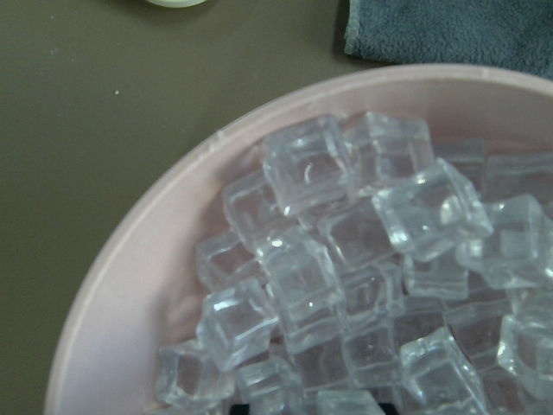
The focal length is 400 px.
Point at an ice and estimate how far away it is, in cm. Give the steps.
Pixel: (433, 211)
Opposite edges: (387, 231), (475, 191)
Apparent size = √((475 − 387)² + (231 − 191)²) = 97 px
Actual size ≈ 3.4 cm
Depth = focal length × actual size / apparent size = 400 × 3.4 / 97 = 14.0 cm
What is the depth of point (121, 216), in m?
0.216
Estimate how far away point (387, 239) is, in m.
0.149
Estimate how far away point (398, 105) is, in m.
0.141
